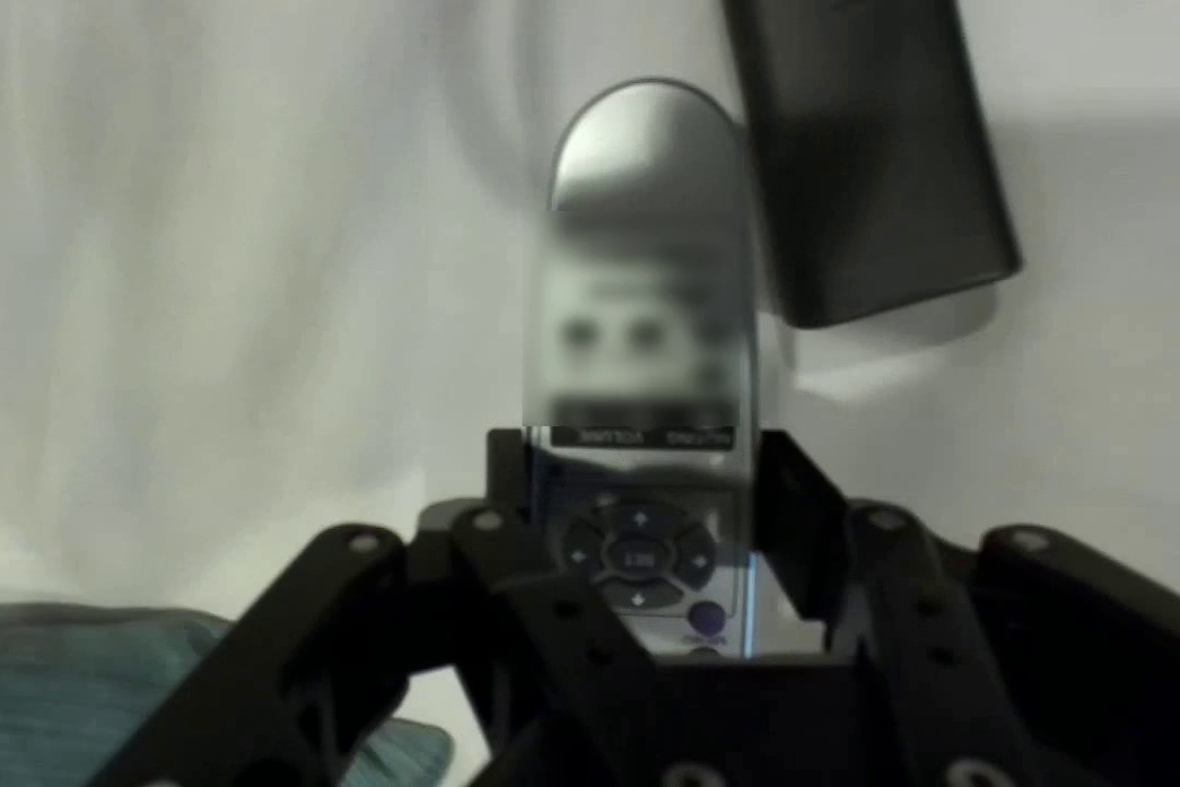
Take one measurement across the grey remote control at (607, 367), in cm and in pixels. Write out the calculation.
Physical size ≈ 4.3 cm
Opposite edges: (527, 367), (754, 367)
Size in pixels = 754 - 527 = 227 px
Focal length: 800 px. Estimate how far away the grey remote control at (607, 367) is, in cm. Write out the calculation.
Depth = focal length · physical size / size in pixels = 800 · 4.3 / 227 = 15.2 cm
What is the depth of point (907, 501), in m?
0.215
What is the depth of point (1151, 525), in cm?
20.9
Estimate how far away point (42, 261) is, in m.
0.231
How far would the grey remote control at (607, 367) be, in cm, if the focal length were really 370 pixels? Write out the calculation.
Depth = focal length · physical size / size in pixels = 370 · 4.3 / 227 = 7.0 cm
